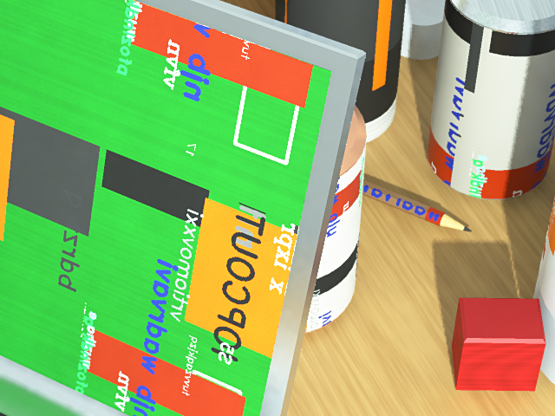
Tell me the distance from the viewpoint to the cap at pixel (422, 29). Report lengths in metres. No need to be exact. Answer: about 0.84 metres
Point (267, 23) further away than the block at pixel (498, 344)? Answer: no
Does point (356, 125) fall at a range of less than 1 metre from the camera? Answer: yes
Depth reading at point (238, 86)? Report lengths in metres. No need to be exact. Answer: about 0.56 metres
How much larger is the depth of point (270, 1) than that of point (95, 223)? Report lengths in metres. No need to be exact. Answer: about 0.27 metres
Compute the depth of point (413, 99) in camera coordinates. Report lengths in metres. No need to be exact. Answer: about 0.83 metres
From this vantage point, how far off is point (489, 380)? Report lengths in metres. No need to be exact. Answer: about 0.68 metres
